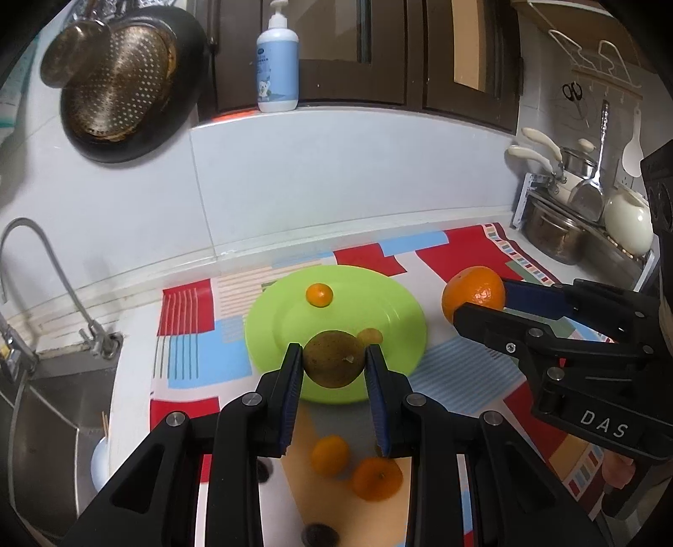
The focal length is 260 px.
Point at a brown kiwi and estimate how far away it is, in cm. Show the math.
Position in the image: (332, 356)
Edge pixels: (303, 359), (364, 359)
Size in pixels = 364 − 303 = 61 px
Physical size ≈ 2.7 cm
Depth = focal length × physical size / size in pixels = 260 × 2.7 / 61 = 11.5 cm
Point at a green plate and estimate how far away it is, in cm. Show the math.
Position in the image: (368, 298)
Edge pixels: (247, 318), (425, 320)
Size in pixels = √((425 − 247)² + (320 − 318)²) = 178 px
Physical size ≈ 21.9 cm
Depth = focal length × physical size / size in pixels = 260 × 21.9 / 178 = 32.0 cm
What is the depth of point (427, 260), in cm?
43.6
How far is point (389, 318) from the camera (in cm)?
32.0
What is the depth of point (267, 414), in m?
0.08
